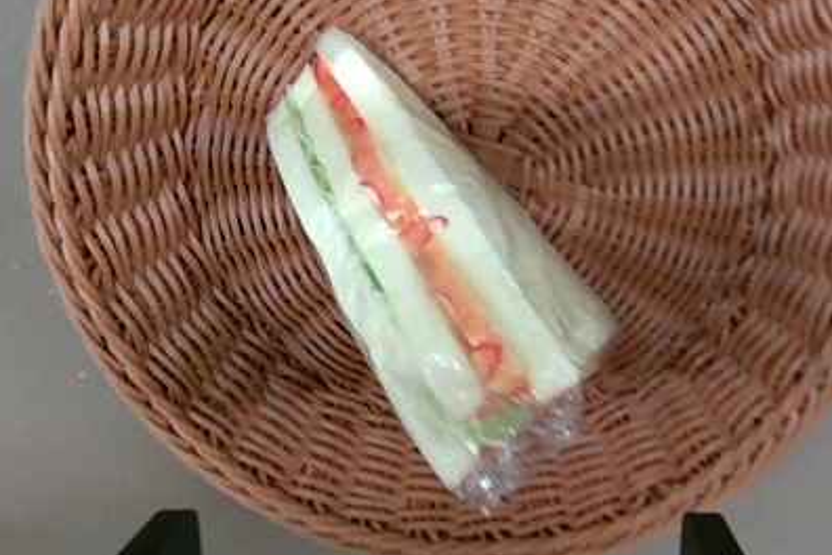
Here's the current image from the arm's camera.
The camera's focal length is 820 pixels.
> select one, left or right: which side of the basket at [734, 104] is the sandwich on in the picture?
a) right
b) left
b)
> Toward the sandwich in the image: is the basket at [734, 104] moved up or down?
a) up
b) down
b)
